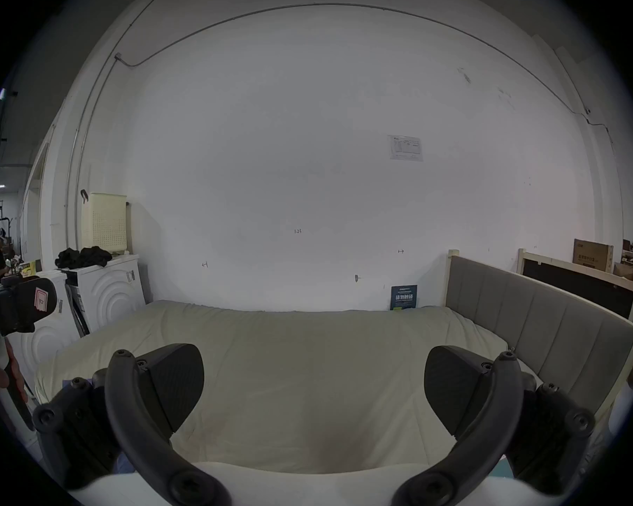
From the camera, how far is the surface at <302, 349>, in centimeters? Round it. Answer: 74 centimeters
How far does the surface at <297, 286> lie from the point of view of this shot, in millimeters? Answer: 1175 millimeters
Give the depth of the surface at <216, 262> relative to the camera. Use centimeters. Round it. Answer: 119 centimeters
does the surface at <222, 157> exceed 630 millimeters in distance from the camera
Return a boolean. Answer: true
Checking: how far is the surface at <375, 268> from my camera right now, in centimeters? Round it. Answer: 114 centimeters
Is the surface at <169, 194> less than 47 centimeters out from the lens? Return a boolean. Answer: false
